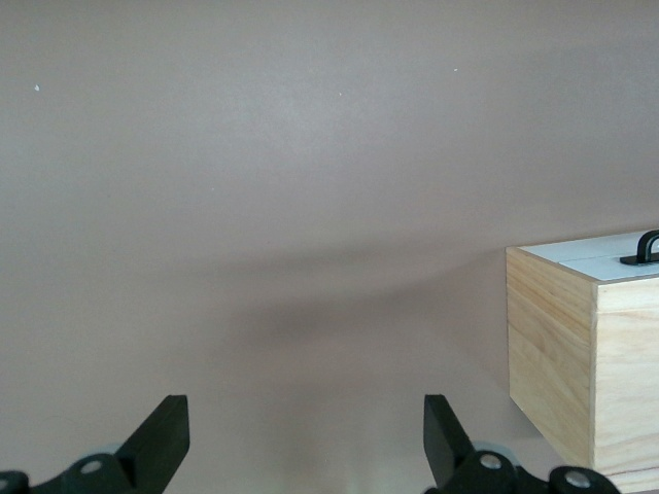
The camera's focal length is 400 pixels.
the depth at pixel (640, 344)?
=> 41.8 centimeters
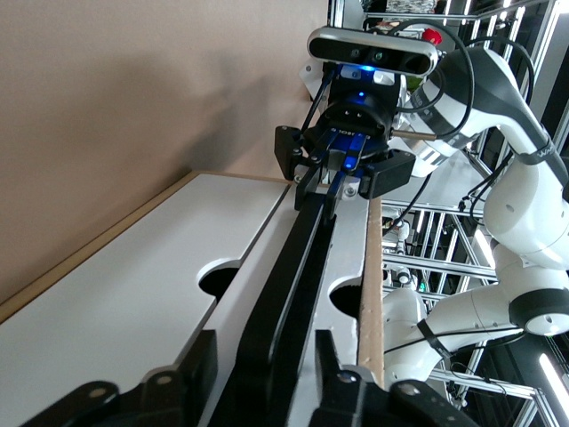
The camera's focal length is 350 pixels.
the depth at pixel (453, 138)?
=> 44.1 centimeters
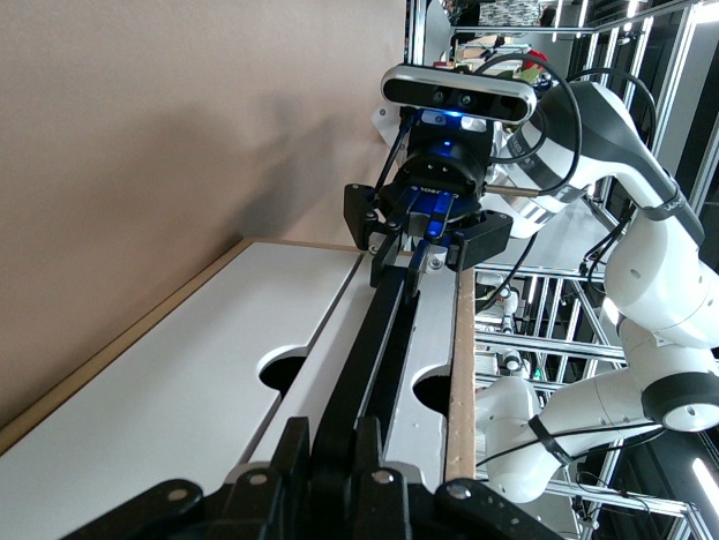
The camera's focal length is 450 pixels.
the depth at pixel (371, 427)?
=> 15.1 centimeters
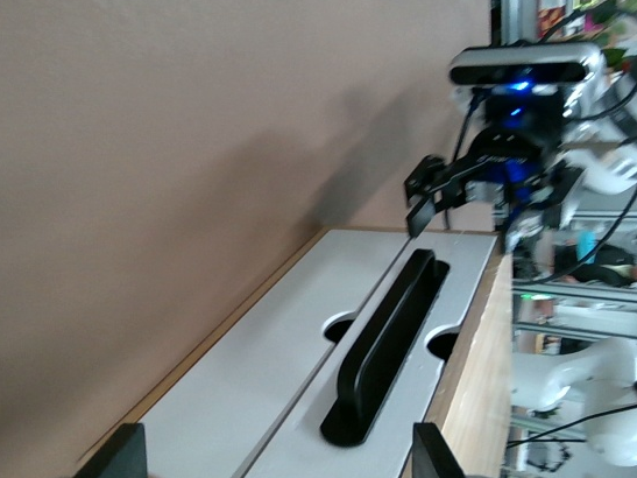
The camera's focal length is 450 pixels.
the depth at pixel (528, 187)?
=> 42.8 centimeters
